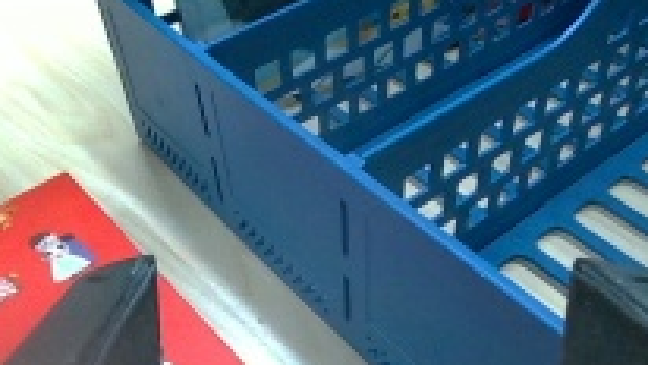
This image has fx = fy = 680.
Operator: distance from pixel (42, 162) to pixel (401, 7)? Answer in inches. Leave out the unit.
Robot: 7.5
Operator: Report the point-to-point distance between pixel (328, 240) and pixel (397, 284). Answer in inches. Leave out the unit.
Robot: 1.3
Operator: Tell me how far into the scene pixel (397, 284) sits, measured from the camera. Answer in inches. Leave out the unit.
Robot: 7.9
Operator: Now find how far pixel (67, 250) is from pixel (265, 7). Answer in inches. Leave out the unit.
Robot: 5.7
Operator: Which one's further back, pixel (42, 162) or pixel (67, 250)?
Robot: pixel (42, 162)
